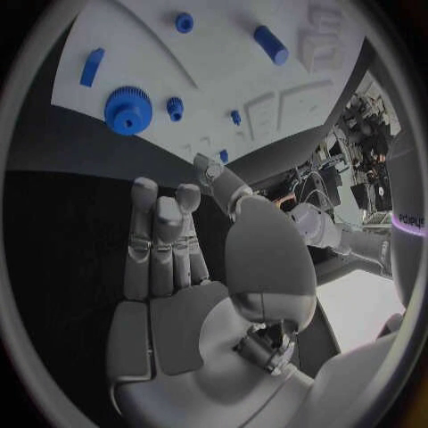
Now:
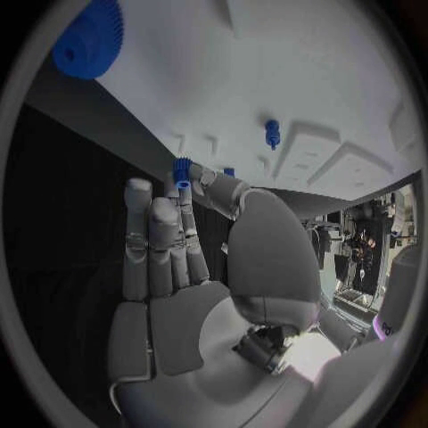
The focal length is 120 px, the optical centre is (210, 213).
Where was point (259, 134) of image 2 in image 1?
[230, 121]
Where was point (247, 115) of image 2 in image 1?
[219, 116]
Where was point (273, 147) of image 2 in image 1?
[238, 124]
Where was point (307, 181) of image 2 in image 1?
[276, 129]
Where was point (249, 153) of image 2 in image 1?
[230, 134]
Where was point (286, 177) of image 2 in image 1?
[260, 135]
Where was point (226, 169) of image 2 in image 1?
[221, 153]
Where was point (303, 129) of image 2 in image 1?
[251, 104]
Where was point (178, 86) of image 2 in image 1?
[182, 121]
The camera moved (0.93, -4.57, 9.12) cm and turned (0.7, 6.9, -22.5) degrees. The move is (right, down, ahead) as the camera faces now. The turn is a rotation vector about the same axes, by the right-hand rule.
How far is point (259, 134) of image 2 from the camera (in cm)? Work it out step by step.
Same point in image 1: (230, 121)
Lens distortion: too large to triangulate
Estimated depth ≈ 11.4 cm
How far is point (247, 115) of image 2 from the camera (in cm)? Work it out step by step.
Same point in image 1: (219, 116)
Lens distortion: too large to triangulate
Estimated depth ≈ 9.5 cm
